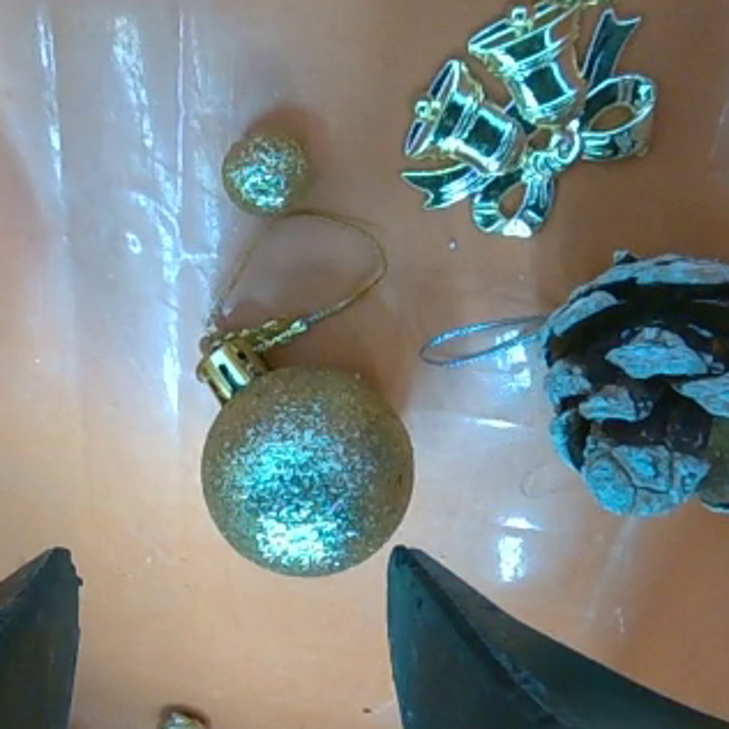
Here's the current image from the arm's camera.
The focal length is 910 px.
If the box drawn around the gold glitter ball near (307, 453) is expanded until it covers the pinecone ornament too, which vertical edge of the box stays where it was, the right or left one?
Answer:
Left.
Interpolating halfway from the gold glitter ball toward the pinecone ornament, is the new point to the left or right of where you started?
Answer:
Right.
